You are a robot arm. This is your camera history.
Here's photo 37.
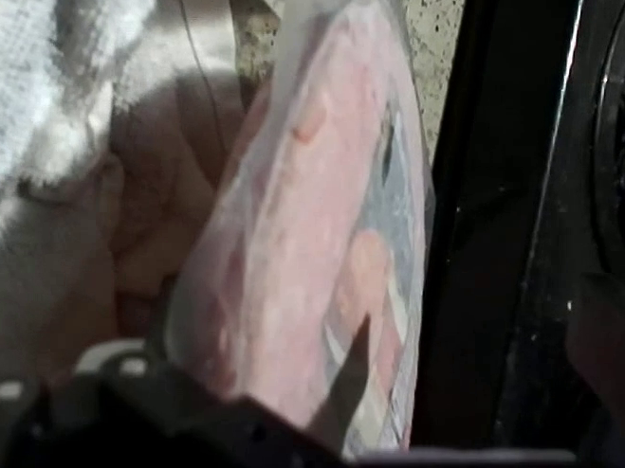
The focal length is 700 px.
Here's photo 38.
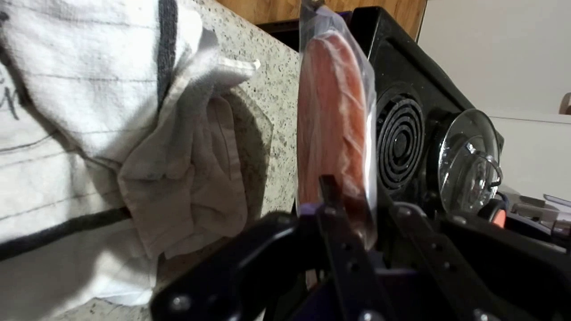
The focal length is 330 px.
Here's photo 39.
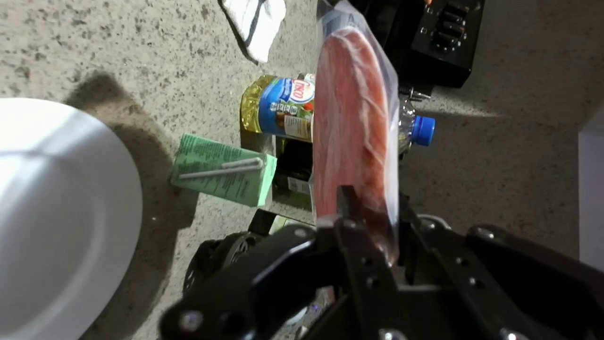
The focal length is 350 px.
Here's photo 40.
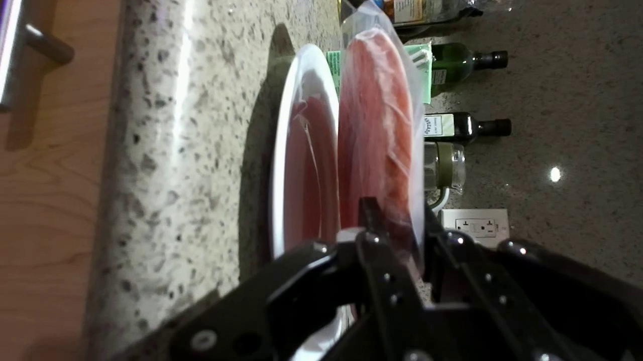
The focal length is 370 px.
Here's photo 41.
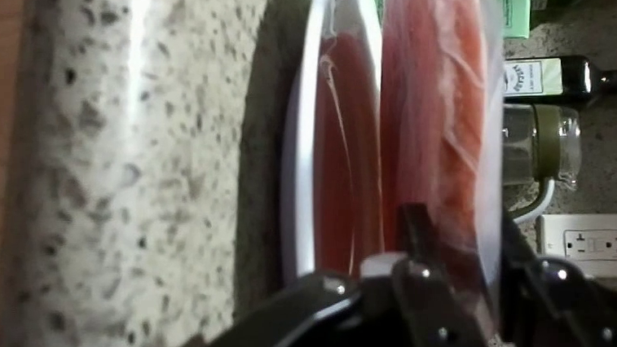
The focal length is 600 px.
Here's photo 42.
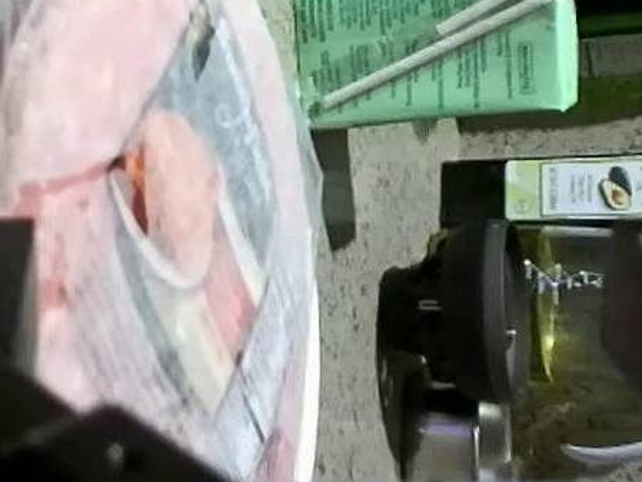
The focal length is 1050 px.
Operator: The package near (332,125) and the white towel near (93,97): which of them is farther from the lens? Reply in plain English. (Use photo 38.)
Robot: Comparing the package near (332,125) with the white towel near (93,97), the object at greater depth is the white towel.
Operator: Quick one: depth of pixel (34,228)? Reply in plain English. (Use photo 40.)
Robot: The range from the camera to pixel (34,228) is 16.1 centimetres.
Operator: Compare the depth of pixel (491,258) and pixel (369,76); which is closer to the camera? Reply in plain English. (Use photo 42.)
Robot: Of pixel (491,258) and pixel (369,76), the camera is closer to pixel (369,76).
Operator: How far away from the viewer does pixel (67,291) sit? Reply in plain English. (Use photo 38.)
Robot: Relative to the camera, pixel (67,291) sits at a depth of 24.6 centimetres.
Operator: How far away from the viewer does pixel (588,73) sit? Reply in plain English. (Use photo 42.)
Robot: The photo places pixel (588,73) at a depth of 76.9 centimetres.
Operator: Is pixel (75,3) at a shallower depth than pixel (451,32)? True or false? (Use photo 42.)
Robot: True
